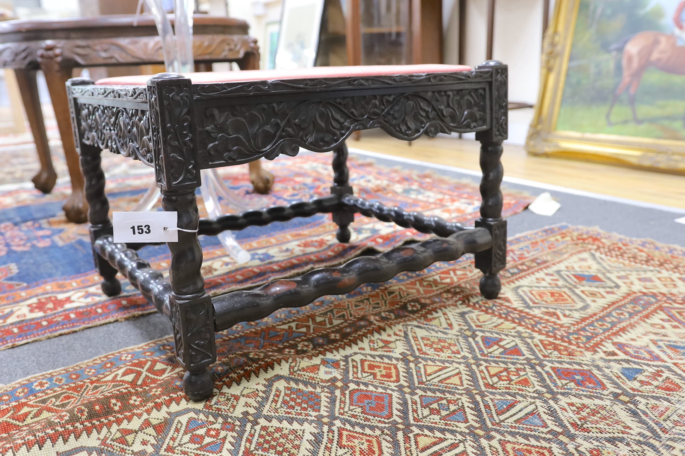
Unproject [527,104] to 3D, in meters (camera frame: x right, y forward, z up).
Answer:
(1.45, 4.27, 0.97)

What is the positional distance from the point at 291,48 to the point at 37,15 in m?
5.55

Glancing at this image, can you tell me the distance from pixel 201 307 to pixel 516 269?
3.65 feet

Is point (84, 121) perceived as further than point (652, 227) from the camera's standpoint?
No

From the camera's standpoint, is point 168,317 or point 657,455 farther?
point 168,317

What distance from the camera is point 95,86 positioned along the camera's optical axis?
1423mm

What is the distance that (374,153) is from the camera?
4.38m

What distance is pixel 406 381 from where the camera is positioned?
3.94 ft

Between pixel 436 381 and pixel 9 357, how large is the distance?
1085mm

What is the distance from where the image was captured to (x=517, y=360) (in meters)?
1.27

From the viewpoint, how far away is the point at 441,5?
4801 mm

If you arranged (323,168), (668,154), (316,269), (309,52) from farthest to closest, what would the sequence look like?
(309,52)
(323,168)
(668,154)
(316,269)

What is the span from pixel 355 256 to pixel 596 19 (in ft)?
9.00

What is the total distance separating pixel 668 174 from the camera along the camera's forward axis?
3.19m

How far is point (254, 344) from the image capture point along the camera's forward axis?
140cm

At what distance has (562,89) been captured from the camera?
3854 millimetres

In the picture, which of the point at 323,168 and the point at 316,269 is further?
the point at 323,168

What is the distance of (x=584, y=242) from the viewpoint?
6.77ft

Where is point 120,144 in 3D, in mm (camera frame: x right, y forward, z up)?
(-532, 1302, 200)

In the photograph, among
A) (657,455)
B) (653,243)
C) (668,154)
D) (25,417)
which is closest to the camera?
(657,455)

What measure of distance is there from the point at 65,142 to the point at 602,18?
3.35 m

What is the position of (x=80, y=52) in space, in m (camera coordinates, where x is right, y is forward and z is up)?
(-1.21, 2.50, 0.81)

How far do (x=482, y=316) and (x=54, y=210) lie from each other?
2486mm
